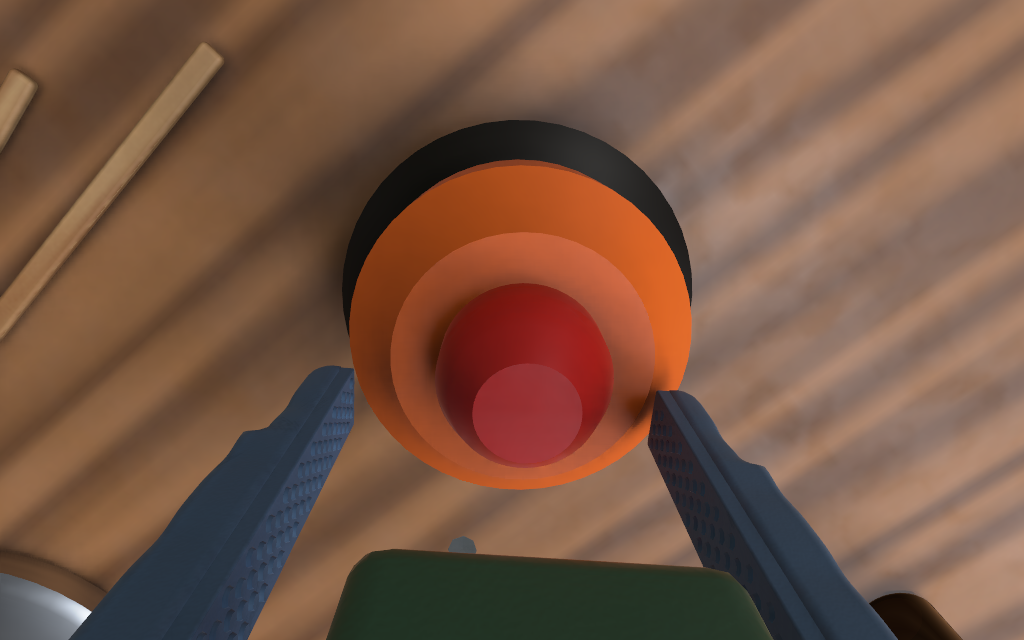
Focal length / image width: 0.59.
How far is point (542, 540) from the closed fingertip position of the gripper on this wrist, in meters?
0.16

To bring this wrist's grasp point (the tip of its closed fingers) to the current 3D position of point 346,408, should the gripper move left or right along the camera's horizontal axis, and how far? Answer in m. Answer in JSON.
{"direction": "left", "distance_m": 0.039}

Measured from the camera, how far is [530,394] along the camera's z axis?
0.13m

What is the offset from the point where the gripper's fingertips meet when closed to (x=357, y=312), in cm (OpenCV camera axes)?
(-4.2, -2.6, 0.6)

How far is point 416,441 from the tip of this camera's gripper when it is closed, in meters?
0.03

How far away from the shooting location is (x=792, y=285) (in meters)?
0.26

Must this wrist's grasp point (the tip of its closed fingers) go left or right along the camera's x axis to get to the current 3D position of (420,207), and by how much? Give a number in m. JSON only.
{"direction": "left", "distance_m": 0.023}

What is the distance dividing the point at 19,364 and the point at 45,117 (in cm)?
10.9

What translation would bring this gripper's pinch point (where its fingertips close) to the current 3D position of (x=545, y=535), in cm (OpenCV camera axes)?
(1.8, 8.2, 13.3)

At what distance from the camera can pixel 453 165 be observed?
196mm

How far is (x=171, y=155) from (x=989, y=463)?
0.39m

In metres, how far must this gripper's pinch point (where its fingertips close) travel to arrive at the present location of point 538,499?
0.14

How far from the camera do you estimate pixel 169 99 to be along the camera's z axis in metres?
0.23

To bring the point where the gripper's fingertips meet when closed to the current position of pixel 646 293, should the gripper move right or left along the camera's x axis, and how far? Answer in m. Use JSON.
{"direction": "right", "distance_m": 0.037}

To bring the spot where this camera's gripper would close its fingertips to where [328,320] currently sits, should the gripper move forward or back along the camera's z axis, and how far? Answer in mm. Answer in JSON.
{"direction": "forward", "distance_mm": 98}

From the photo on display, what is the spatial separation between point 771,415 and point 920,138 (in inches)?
5.13

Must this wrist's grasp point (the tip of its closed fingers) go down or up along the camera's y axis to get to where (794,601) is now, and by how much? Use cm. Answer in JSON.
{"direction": "down", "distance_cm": 1.9}

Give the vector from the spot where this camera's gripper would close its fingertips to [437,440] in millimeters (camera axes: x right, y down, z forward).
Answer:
(-18, 10, 2)

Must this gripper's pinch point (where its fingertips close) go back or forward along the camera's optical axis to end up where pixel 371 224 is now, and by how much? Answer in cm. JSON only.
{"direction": "forward", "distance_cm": 3.8}

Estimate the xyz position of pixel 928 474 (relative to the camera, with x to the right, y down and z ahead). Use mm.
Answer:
(199, 74, 293)
